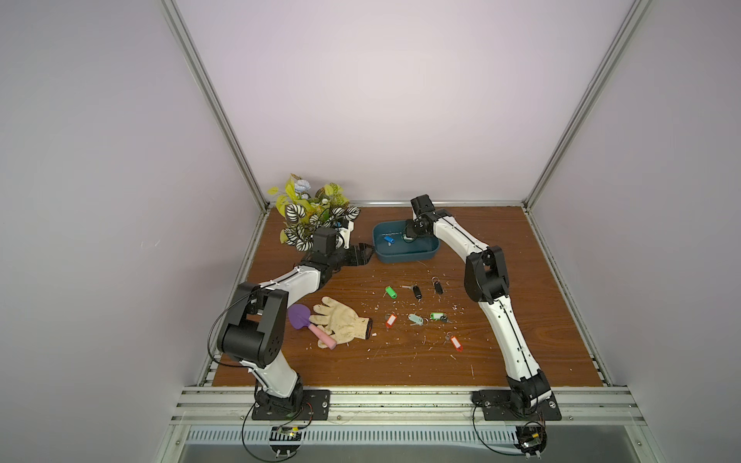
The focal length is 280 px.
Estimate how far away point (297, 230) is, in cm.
83.7
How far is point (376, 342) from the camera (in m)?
0.86
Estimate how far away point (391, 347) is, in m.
0.86
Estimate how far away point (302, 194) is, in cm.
97.1
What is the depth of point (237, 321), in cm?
48.4
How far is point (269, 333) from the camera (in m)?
0.47
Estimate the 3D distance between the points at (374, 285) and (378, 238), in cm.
20.3
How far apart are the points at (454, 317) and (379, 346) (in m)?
0.26
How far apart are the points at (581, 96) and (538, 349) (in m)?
0.82
